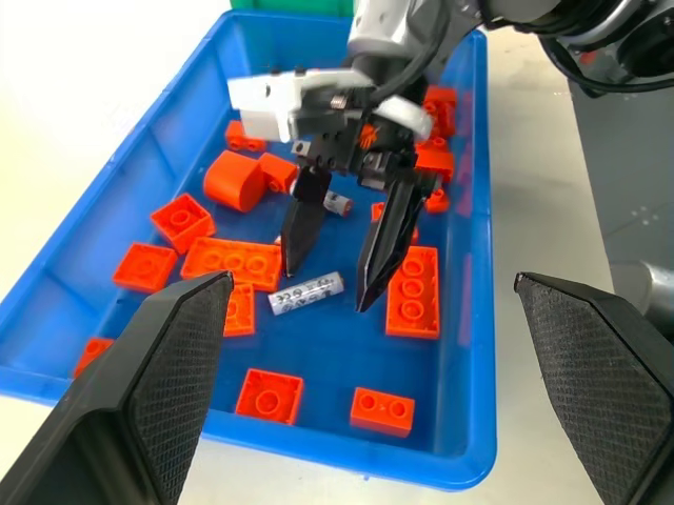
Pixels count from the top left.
Pick the farther one: pixel (350,417) or pixel (152,363). Format: JSON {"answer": "pixel (350,417)"}
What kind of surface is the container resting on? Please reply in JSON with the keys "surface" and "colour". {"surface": "tabletop", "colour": "off-white"}
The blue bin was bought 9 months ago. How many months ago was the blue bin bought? The blue bin was bought 9 months ago.
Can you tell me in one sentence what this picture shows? A robot gripper with dark fingers reaches into a blue plastic bin holding orange-red toy bricks and small silvery cylinders, with another gripper's dark jaws at the edges of the view.
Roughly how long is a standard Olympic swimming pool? 50 metres
What's the z-distance of pixel (368,35) from the camera, in meters? Format: JSON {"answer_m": 0.213}
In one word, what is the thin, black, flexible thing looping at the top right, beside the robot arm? Cable
Find the distance between the bin floor at (316,342) and pixel (350,417). [meters] Format: JSON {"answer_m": 0.046}
What's the distance to the bin floor at (316,342) from the camera position, in meters? Format: JSON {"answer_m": 0.241}
